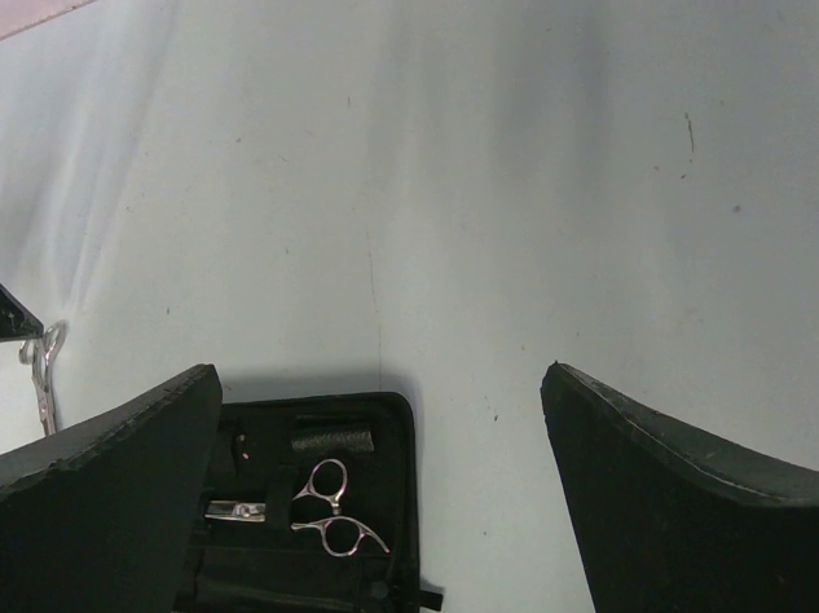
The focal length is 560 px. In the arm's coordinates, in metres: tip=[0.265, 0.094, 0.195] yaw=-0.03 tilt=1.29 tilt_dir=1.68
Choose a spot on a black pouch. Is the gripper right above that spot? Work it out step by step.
Black pouch: at (262, 569)
Spot straight below the gripper: (523, 455)
Gap right in the picture ≈ -0.159 m
Gap up in the picture ≈ -0.061 m
Picture right, in the arm's axes = (cos(yaw), sin(yaw)) = (cos(-0.03), sin(-0.03)) = (1.000, -0.030)
Picture up, in the arm's axes = (-sin(yaw), cos(yaw)) = (0.030, 1.000)
Move = gap right × picture right + gap up × picture up = -0.159 × (1.000, -0.030) + (-0.061) × (0.030, 1.000) = (-0.161, -0.056) m
New position = tip + move = (0.265, 0.094) + (-0.161, -0.056) = (0.104, 0.038) m
Distance to move = √((-0.161)² + (-0.056)²) = 0.170 m
Lined up (within 0.02 m)? 0.170 ≥ 0.02, so no
